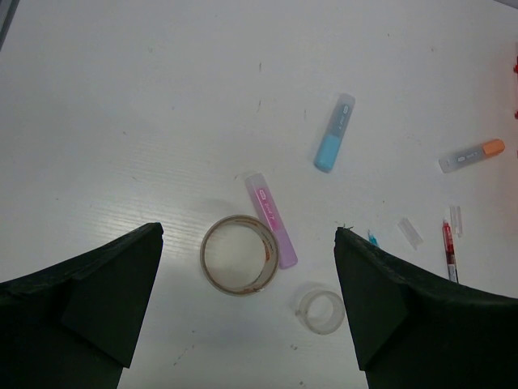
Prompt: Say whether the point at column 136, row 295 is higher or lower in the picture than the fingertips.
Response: lower

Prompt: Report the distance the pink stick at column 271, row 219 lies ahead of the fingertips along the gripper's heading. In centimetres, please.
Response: 13.8 cm

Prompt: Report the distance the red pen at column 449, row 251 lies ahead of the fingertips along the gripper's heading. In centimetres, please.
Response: 14.2 cm

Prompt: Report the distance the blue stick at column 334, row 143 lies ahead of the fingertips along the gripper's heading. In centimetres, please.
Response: 23.7 cm

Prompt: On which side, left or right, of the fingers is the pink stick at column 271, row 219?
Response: right

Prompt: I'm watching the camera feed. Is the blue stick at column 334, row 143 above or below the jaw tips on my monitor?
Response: above

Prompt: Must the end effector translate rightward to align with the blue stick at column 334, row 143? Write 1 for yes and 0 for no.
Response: 1

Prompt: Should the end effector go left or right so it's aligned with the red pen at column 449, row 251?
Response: right

